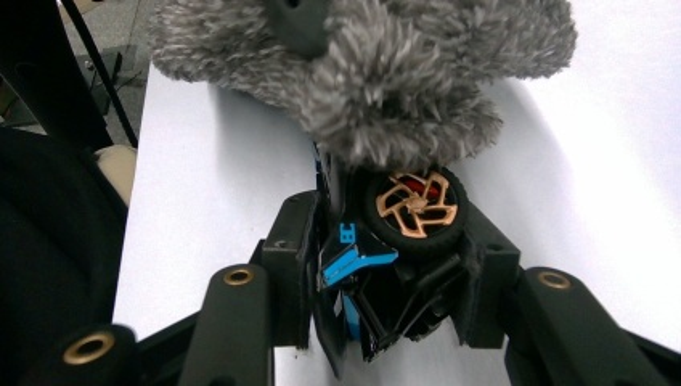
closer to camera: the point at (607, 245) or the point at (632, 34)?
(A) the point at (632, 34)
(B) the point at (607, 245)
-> B
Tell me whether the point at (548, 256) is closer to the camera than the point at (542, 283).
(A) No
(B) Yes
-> A
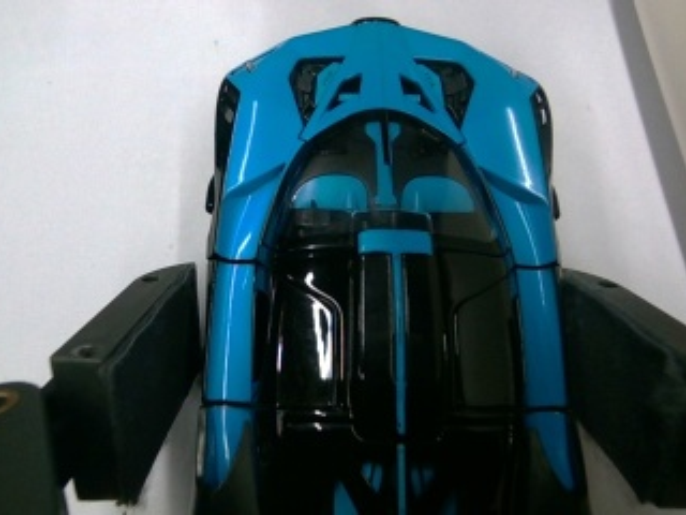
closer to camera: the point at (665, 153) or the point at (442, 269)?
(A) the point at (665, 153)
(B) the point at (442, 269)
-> B
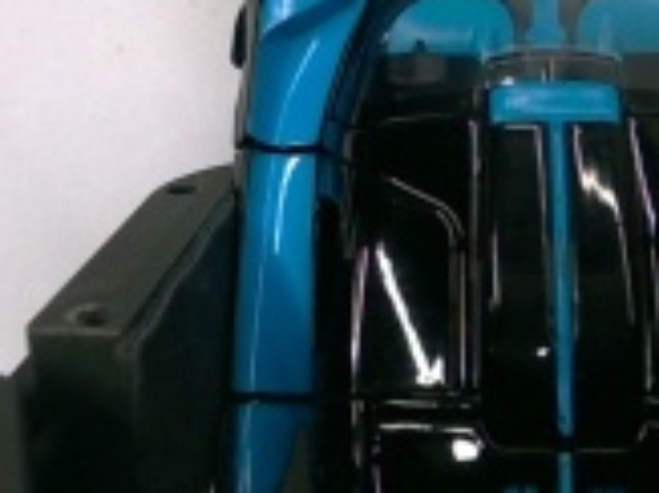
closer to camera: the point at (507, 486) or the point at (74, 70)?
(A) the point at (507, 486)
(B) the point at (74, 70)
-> A
